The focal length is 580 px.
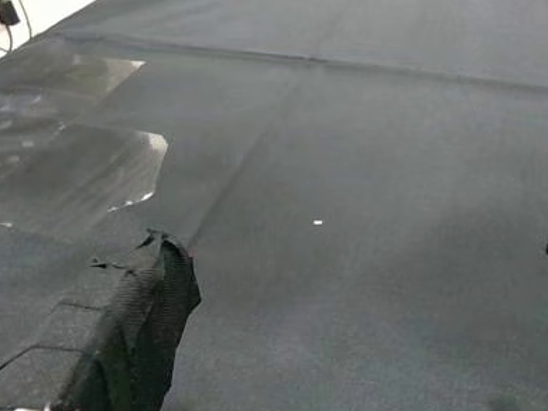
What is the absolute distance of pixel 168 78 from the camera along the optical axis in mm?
288

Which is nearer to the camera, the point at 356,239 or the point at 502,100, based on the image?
the point at 356,239

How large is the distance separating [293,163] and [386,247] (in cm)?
5.8

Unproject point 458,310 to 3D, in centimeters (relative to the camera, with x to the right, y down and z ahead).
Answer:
(5.4, 3.1, 16.4)

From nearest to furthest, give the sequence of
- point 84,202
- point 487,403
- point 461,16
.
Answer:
point 487,403 < point 84,202 < point 461,16

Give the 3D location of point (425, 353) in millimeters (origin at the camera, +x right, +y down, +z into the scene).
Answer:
(42, 41, 155)

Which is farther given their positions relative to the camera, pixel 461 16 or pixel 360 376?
pixel 461 16

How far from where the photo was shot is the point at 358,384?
0.495 feet

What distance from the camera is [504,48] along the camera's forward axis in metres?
0.275

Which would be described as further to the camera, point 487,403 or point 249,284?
point 249,284

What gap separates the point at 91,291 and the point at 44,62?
26.8 centimetres

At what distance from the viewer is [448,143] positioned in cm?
22.4

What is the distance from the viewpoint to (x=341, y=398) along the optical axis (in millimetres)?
148

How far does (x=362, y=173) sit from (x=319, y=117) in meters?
0.043

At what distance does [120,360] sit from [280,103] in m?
0.197

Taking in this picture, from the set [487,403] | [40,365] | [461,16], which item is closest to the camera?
[40,365]

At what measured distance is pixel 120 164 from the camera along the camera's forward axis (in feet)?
0.787

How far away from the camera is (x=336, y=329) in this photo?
16.6 cm

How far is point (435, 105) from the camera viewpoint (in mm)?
246

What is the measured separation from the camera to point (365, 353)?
0.158 meters

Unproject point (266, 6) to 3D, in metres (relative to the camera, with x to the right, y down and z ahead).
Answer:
(-0.004, -0.116, 0.337)

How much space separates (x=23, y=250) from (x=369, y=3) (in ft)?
0.747
